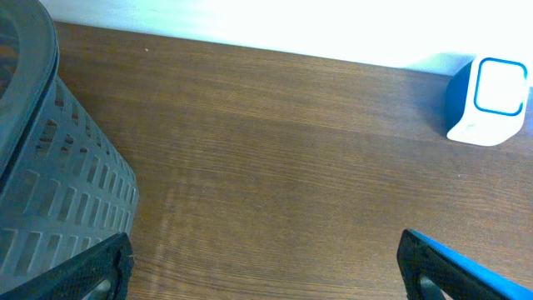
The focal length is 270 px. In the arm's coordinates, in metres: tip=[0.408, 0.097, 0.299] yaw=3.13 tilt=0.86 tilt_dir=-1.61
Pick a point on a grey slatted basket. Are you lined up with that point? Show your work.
Grey slatted basket: pixel (69, 190)
Going straight down, the gripper lands at: (258, 261)
Gap right in the image ≈ -0.159 m
Gap up in the image ≈ 0.048 m
Image right, in the arm's axes = (cos(yaw), sin(yaw)) = (cos(3.13), sin(3.13)) = (-1.000, 0.012)
Image up, in the arm's axes = (-sin(yaw), cos(yaw)) = (-0.012, -1.000)
Move = gap right · image right + gap up · image up = -0.159 · (-1.000, 0.012) + 0.048 · (-0.012, -1.000) = (0.158, -0.050) m
Target = tip + move = (0.408, 0.097) + (0.158, -0.050) = (0.566, 0.047) m
Distance to move = √(0.158² + (-0.050)²) = 0.166 m
Lined up (within 0.02 m)? 0.166 ≥ 0.02, so no
